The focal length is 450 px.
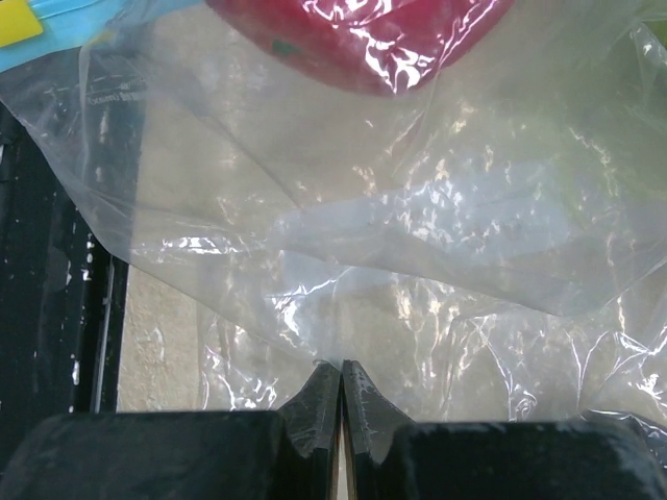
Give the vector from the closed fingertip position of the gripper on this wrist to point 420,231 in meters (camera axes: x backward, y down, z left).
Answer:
(-0.046, -0.046, -0.034)

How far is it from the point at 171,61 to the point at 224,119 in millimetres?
37

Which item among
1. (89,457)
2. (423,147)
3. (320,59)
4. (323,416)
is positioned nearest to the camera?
(89,457)

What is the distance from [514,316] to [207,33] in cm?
18.5

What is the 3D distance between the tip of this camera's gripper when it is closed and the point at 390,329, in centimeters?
5.0

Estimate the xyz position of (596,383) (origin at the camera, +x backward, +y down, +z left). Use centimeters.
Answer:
(-18.1, 5.5, -10.8)

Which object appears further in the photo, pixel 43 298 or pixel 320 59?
pixel 43 298

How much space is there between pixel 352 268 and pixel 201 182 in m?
0.079

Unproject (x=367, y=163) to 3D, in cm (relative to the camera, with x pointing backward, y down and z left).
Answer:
(-20.0, -3.8, -1.5)

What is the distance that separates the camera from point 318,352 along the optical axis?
19.2cm

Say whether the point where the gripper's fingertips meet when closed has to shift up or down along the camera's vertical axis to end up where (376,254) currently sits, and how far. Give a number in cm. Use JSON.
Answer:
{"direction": "up", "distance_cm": 3.6}

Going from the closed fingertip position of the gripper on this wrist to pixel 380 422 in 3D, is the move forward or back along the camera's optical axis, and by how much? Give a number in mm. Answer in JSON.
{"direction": "back", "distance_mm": 59}

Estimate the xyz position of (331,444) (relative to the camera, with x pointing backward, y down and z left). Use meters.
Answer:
(-0.074, 0.032, 0.000)

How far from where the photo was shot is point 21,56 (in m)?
0.138

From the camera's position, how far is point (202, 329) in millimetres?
200

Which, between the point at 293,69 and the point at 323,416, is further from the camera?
the point at 293,69

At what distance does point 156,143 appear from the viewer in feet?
0.691

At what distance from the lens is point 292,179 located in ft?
0.667

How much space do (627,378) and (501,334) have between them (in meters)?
0.054

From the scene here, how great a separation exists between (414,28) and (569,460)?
0.178 metres

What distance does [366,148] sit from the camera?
20.0 cm

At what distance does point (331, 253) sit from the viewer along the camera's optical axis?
0.642 feet

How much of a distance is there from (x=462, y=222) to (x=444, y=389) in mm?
70

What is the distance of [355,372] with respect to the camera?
124 mm

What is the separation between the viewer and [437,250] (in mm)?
191

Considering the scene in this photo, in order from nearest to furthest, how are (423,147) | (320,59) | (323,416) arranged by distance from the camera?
(323,416) → (320,59) → (423,147)
